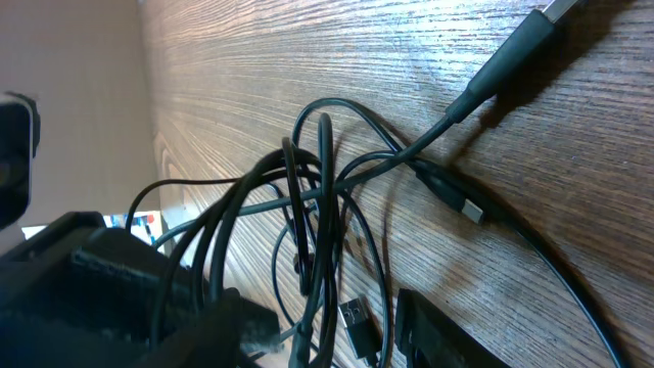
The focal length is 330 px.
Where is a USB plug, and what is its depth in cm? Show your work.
Position in the image: (362, 331)
Edges: (349, 337), (376, 328)
Size in the image = √((376 - 349)² + (337 - 328)²) = 28 px
Real size ≈ 1.5 cm
Distance from the camera = focal length × real size / size in the image = 330 × 1.5 / 28 = 17.7 cm
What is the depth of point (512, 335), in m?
0.113
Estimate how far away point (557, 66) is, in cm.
9.2
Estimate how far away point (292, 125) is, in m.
0.221
